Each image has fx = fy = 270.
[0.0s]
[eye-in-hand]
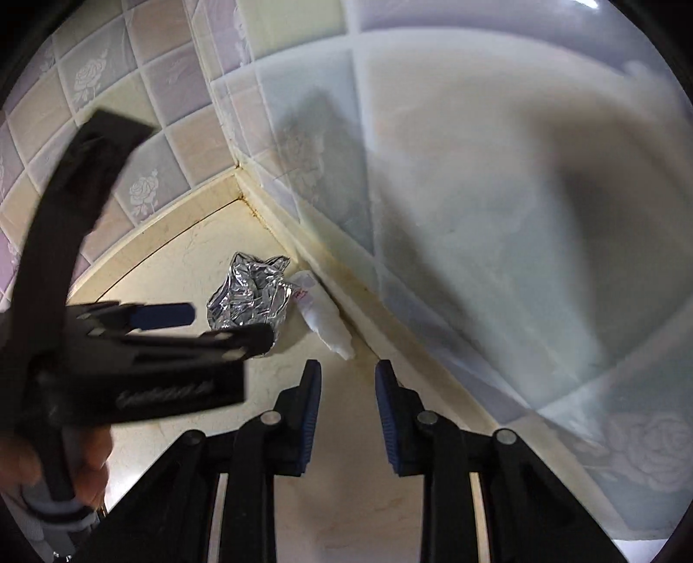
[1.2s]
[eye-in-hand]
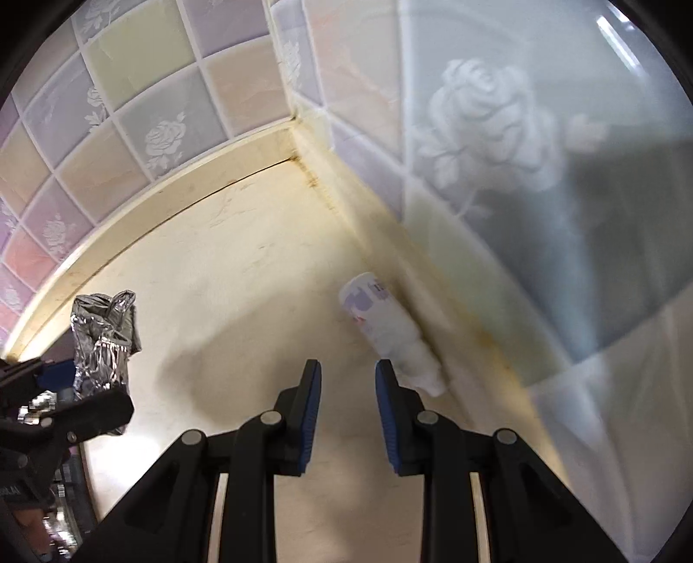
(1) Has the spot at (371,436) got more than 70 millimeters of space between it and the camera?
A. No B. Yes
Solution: B
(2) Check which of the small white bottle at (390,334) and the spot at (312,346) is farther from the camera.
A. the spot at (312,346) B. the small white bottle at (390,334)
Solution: A
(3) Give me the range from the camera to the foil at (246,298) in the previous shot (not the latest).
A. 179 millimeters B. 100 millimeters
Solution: A
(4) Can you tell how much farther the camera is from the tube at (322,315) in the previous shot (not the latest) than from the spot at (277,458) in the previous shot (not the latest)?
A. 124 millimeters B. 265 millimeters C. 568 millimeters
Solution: A
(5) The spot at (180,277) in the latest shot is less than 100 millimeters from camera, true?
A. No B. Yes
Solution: A
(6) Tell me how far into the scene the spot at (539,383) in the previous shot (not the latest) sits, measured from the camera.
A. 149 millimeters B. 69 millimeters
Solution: B
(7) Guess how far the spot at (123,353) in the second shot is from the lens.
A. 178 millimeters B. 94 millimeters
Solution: B
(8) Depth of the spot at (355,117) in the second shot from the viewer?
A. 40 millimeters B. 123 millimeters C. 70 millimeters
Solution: B
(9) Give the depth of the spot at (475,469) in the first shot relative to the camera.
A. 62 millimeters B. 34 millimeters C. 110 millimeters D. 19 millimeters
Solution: A
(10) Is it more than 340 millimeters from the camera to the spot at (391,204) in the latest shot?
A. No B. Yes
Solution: A
